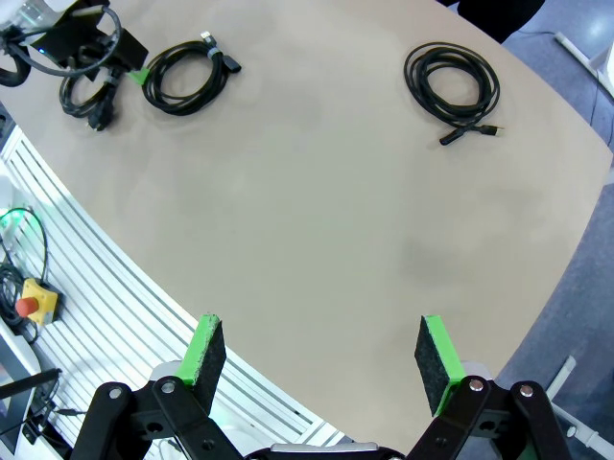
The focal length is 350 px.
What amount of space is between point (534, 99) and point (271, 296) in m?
0.478

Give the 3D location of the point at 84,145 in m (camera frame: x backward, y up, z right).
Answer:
(-0.463, 0.146, -0.356)

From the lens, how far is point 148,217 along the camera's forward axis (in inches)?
17.55

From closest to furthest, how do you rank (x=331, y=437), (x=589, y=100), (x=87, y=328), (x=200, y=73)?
1. (x=200, y=73)
2. (x=331, y=437)
3. (x=87, y=328)
4. (x=589, y=100)

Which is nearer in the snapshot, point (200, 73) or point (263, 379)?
point (200, 73)

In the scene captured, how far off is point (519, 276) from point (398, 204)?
0.194 metres

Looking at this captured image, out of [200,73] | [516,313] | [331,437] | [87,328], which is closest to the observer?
[516,313]

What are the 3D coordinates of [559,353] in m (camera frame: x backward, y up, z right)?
(-1.198, -0.514, 1.111)

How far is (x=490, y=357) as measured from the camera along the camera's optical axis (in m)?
0.402

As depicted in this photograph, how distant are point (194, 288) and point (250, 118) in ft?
0.778

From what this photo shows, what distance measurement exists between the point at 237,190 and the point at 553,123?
0.473 meters

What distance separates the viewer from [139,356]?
0.584 metres

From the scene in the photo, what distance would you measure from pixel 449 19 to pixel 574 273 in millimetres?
1326

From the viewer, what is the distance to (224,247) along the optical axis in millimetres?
435

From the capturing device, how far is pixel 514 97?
0.420 m

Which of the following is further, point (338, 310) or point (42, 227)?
point (42, 227)

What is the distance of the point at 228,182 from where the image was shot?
17.32 inches

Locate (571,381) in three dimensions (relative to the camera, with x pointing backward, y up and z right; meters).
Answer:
(-1.181, -0.671, 1.215)

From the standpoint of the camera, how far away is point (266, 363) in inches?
16.64

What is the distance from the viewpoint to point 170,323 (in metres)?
0.581

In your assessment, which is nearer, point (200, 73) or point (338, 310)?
point (338, 310)

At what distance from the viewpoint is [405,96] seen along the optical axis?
0.431 metres

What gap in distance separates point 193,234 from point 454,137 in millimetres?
361
